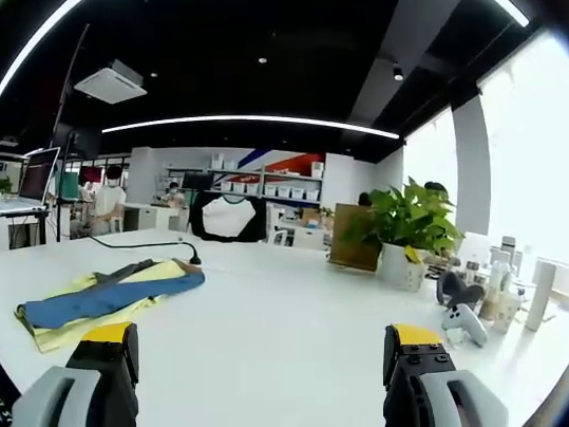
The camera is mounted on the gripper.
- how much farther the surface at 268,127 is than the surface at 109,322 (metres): 4.8
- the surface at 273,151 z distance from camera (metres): 5.5
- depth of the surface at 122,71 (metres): 1.9
